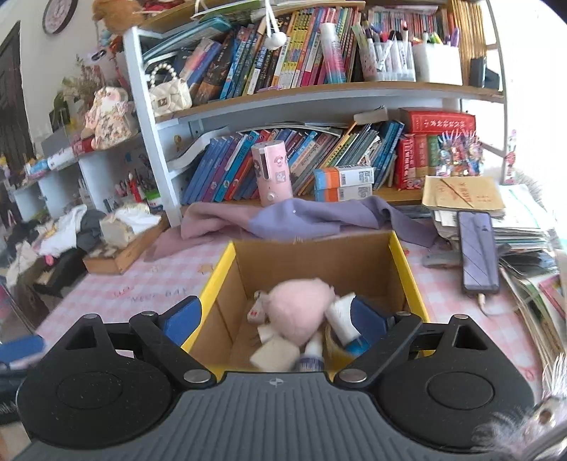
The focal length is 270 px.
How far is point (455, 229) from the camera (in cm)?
40.6
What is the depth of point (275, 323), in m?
0.322
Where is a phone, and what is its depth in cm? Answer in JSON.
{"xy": [478, 252], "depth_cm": 35.5}
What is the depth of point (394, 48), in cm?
41.5
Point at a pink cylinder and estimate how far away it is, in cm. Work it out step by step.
Position in the image: (272, 174)
Opposite edges: (255, 175), (289, 169)
Apparent size = sqrt((289 - 255)^2 + (175 - 169)^2) = 35 px
True size: about 8.3 cm
Depth = focal length * true size / apparent size = 270 * 8.3 / 35 = 64.0 cm
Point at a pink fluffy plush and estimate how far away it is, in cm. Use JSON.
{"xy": [299, 309], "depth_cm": 31.1}
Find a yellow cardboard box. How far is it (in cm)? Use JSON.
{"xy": [402, 262], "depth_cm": 28.9}
